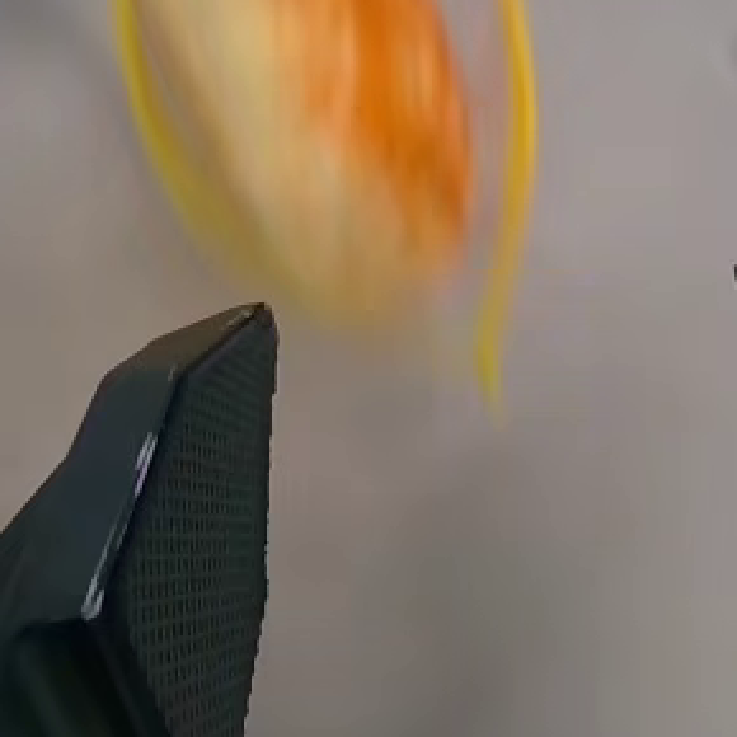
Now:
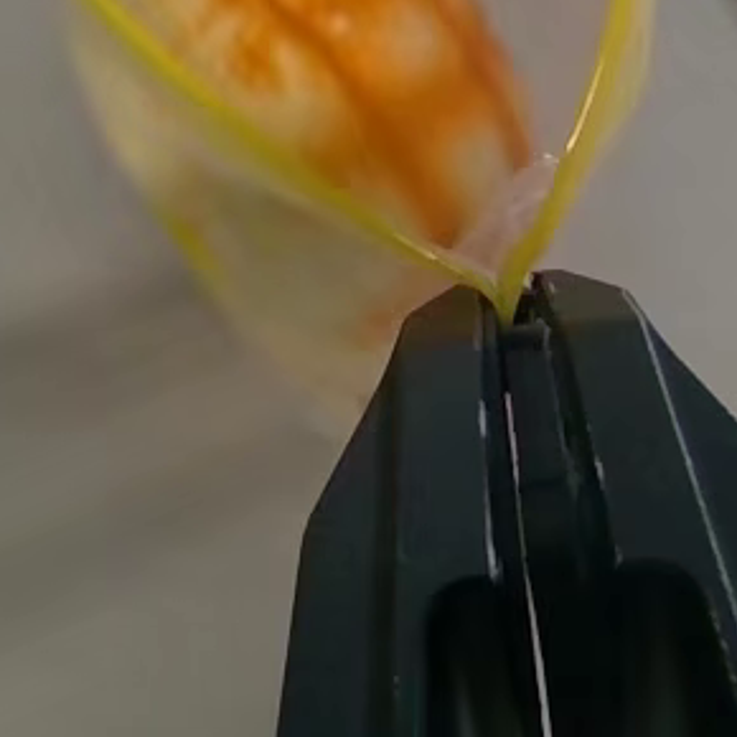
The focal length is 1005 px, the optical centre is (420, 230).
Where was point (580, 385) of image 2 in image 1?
on the gripper
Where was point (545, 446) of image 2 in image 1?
on the gripper
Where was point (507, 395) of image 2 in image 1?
on the gripper
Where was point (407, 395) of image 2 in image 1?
on the gripper
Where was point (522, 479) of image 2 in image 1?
on the gripper
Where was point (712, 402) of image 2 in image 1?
on the gripper
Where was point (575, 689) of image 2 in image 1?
on the gripper
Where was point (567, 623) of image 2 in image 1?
on the gripper
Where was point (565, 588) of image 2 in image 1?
on the gripper
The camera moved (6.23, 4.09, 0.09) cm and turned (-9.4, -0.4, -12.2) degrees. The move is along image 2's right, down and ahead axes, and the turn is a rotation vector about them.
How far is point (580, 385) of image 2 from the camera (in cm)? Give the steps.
Same point in image 1: it moves with the camera, so can't triangulate
Depth by eye ≈ 7.4 cm
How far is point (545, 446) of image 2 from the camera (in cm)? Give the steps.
Same point in image 1: it moves with the camera, so can't triangulate
Depth by eye ≈ 7.4 cm
